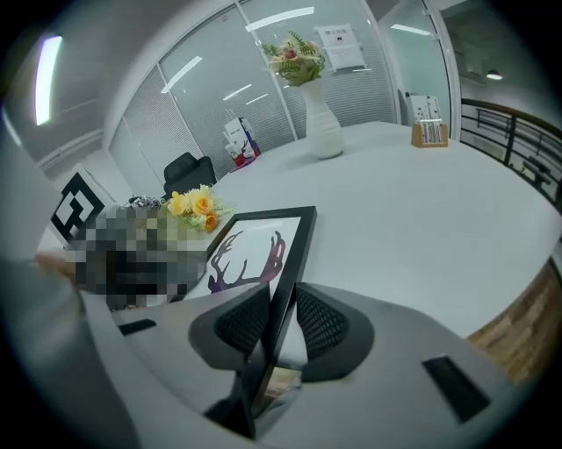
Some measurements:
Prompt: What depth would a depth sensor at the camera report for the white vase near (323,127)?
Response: Looks like 28.4 centimeters.

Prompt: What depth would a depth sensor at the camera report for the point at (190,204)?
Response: Looks like 24.5 centimeters.

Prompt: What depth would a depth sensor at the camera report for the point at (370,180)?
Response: Looks like 19.5 centimeters.

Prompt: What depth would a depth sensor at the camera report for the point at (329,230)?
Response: Looks like 14.9 centimeters.

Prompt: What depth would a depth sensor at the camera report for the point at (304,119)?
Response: Looks like 110.8 centimeters.

